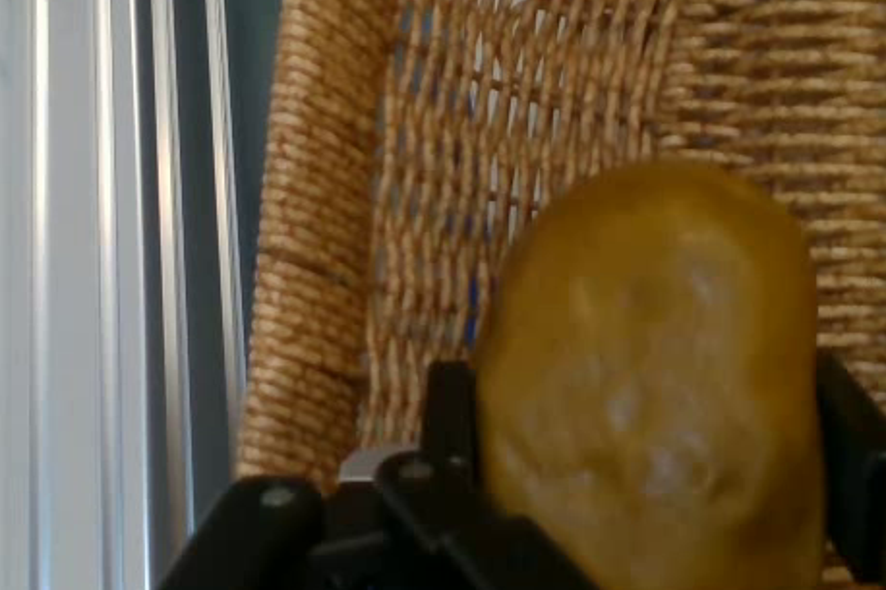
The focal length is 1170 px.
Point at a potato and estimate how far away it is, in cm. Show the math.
Location: (656, 382)
Endpoints: (477, 389), (816, 375)
Size in the image = sqrt((816 - 477)^2 + (389 - 375)^2) = 339 px
Real size ≈ 4.7 cm
Distance = focal length * real size / size in the image = 1170 * 4.7 / 339 = 16.2 cm
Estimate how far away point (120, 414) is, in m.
0.345
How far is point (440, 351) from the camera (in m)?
0.219
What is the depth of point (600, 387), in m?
0.160
